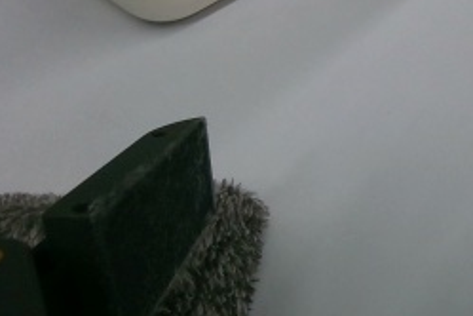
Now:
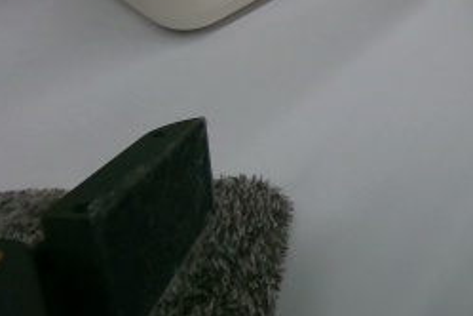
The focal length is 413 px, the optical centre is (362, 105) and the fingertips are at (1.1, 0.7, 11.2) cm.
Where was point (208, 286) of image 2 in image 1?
[170, 303]
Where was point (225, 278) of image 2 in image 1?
[189, 294]
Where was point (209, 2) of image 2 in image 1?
out of view
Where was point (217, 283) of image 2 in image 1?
[181, 299]
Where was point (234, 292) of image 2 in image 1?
[199, 308]
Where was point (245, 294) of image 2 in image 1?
[212, 309]
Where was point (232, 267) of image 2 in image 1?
[198, 281]
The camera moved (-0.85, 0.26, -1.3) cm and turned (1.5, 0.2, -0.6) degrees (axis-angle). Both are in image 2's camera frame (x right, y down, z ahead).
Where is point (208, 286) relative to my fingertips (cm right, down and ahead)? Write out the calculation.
In image 1: (170, 303)
Lens distortion: small
Without the rotation = (170, 303) rotated by (-1.5, -0.2, 0.6) degrees = (164, 315)
Disparity in x = 164 - 208 = -44 px
Pixels from centre = 164 - 362 = -198 px
Depth = (focal length · move right - pixels from centre · move ahead) / disparity = (413 · (-0.85) - (-198) · (-1.3)) / (-44) = (-351.05 - 257.4) / (-44) = -608.45 / (-44) = 13.8 cm
Right of the camera = (x - centre x) · depth / focal length = (208 - 362) · 13.8 / 413 = -5.1 cm
Down from the camera = (y - centre y) · depth / focal length = (286 - 105) · 13.8 / 413 = 6.0 cm
Offset = (right, down, depth) - fingertips = (-5.1, 6.0, 13.8) - (1.1, 0.7, 11.2) = (-6.2, 5.3, 2.6) cm
Between the fingers? no
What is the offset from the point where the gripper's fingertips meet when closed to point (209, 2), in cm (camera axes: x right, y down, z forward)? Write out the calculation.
In image 1: out of view, so can't triangulate
Depth ≈ 25.9 cm
Right of the camera = (x - centre x) · depth / focal length = (209 - 362) · 25.9 / 413 = -9.6 cm
Down from the camera = (y - centre y) · depth / focal length = (2 - 105) · 25.9 / 413 = -6.5 cm
Offset = (right, down, depth) - fingertips = (-9.6, -6.5, 25.9) - (1.1, 0.7, 11.2) = (-10.7, -7.2, 14.7) cm
Between the fingers? no
